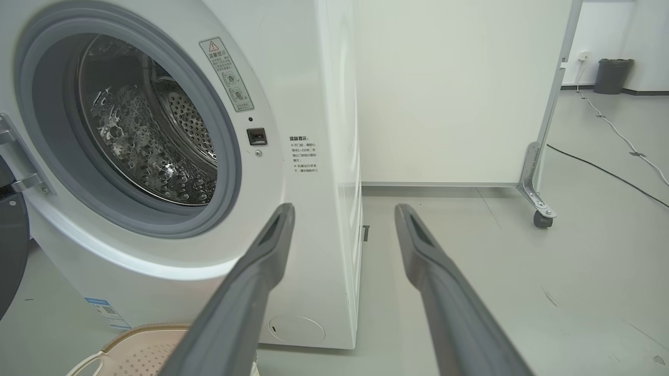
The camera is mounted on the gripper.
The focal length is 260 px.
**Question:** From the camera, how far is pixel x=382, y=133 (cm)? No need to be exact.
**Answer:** 89 centimeters

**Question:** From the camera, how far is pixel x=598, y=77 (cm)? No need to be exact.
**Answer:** 221 centimeters

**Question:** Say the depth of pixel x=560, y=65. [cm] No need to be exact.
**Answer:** 69 centimeters

